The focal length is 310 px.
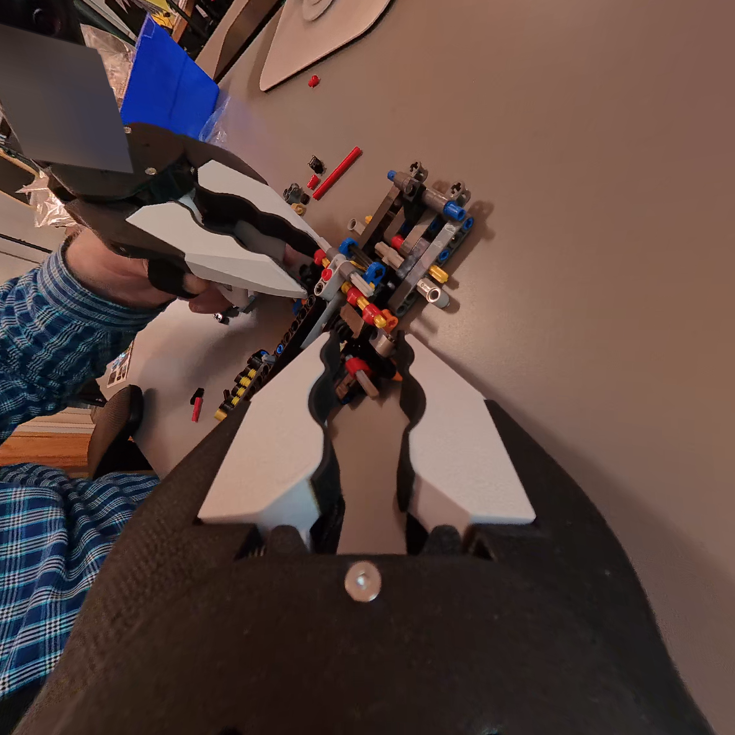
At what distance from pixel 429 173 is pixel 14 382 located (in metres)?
0.408

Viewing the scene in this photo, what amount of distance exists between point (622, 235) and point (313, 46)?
0.341 metres

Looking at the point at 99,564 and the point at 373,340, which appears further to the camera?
the point at 99,564

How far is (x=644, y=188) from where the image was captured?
0.336 feet

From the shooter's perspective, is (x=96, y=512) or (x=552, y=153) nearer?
(x=552, y=153)

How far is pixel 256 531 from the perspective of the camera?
62mm

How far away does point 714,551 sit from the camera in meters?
0.078

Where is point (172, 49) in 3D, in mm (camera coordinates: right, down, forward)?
(-276, -451, 437)

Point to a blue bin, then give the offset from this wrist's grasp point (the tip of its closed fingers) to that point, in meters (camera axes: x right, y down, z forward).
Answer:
(167, 91), offset (-0.288, -0.381, 0.290)

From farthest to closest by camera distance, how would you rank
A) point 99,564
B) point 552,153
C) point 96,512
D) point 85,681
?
1. point 96,512
2. point 99,564
3. point 552,153
4. point 85,681

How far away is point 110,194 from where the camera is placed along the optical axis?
6.48 inches

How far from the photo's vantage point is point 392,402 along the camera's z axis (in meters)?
0.153

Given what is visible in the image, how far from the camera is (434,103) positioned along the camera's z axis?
174mm

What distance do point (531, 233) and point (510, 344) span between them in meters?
0.046

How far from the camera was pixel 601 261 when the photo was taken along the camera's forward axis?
0.350ft

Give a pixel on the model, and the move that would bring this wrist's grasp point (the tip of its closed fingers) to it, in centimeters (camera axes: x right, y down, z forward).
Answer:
(417,246), offset (2.3, -4.3, -0.6)

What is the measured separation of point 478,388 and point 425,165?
5.05 inches

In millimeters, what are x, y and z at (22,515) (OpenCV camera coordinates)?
(-263, 113, 235)

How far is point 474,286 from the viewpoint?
0.449 feet
